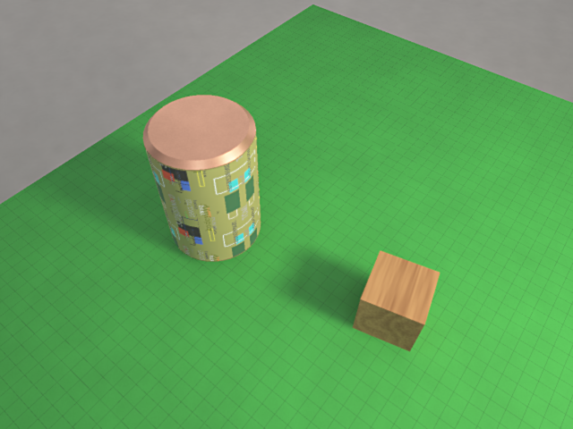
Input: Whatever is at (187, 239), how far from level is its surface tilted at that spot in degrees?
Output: ~90 deg
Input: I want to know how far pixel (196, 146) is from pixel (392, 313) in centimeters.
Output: ~16.4 cm
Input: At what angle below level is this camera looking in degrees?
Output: ~51 deg
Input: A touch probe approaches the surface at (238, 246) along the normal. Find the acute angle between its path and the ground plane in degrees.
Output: ~0 deg
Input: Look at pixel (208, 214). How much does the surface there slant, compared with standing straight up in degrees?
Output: ~0 deg
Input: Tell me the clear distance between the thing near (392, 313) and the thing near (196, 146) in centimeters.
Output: ~9.7 cm
